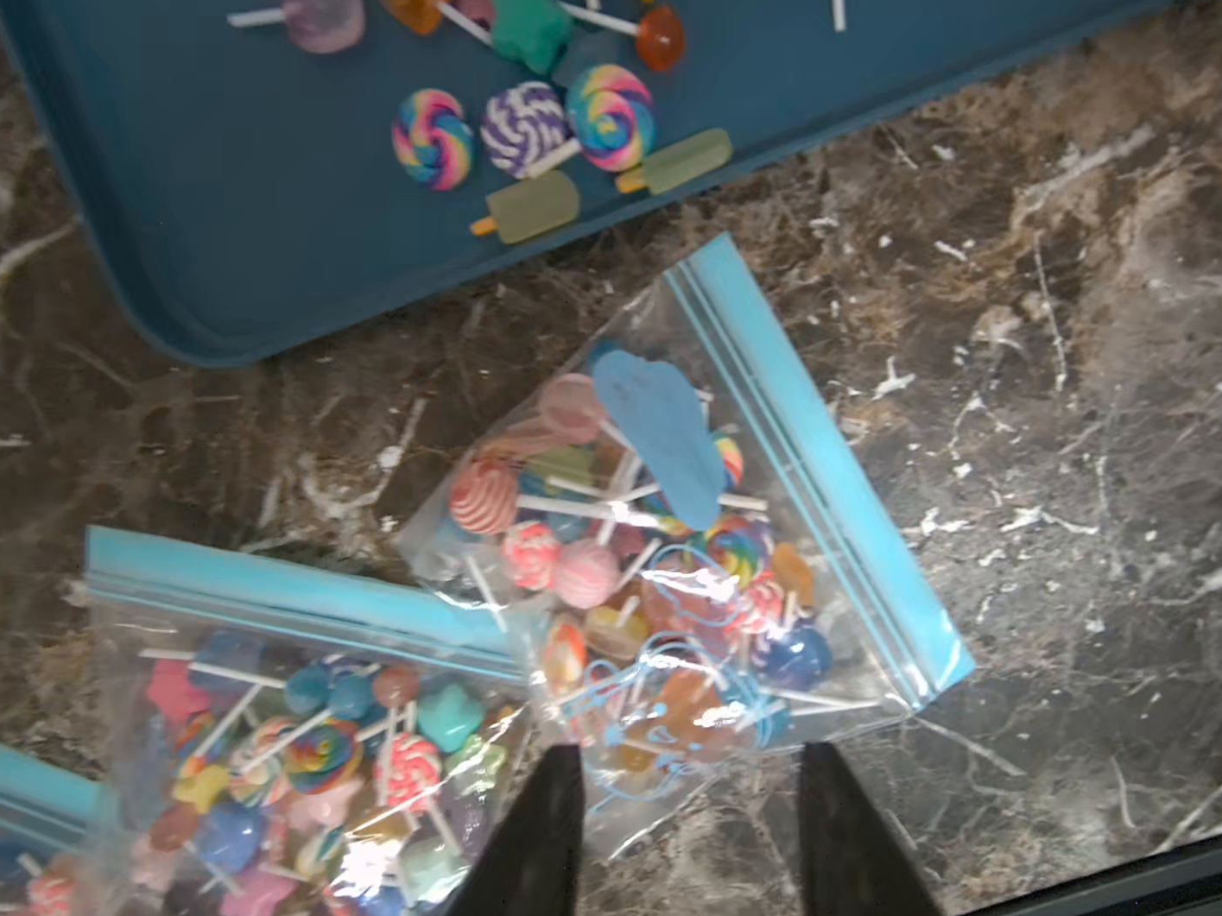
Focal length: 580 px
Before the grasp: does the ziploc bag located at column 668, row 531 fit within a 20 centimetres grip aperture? yep
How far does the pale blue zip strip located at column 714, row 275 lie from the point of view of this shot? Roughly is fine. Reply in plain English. 19 centimetres.
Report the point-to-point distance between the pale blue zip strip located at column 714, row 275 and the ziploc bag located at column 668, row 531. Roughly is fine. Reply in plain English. Around 8 centimetres.
